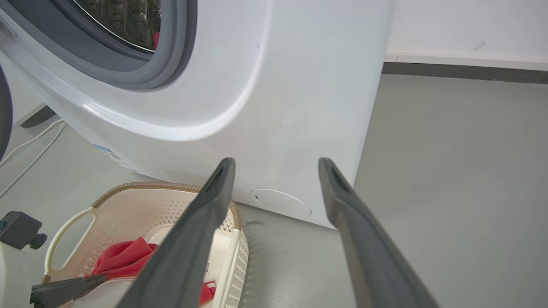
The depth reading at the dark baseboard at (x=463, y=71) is 624 millimetres.
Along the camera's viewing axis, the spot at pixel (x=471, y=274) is 341 millimetres out.
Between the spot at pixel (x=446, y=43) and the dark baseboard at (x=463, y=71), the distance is 107 millimetres.
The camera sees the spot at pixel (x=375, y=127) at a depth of 584 millimetres.
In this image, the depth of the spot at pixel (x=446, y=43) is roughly 595 millimetres.
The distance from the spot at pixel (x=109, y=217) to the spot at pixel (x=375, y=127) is 666 millimetres.
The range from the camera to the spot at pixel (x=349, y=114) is 181 millimetres.
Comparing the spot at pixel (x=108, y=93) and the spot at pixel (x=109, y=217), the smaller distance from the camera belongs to the spot at pixel (x=108, y=93).
